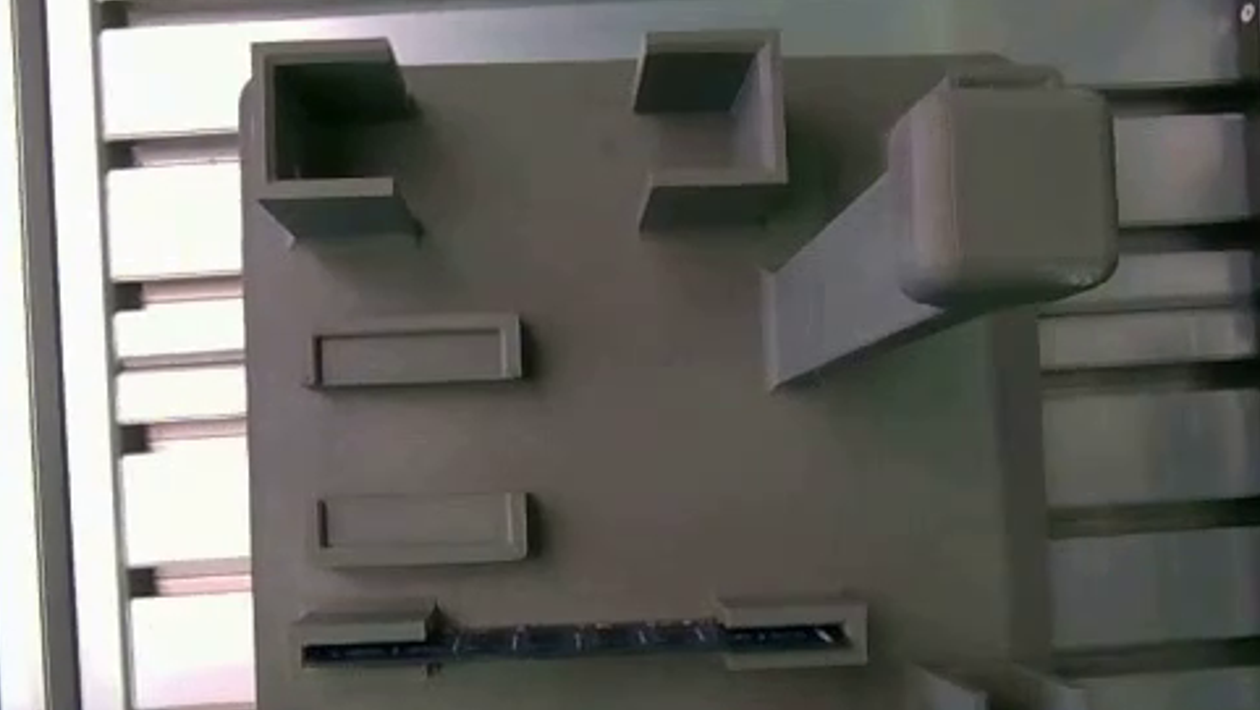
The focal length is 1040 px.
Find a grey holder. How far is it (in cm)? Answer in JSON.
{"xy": [988, 213], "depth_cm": 14.5}
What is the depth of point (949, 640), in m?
0.28
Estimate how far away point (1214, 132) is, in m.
0.29
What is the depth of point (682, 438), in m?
0.28
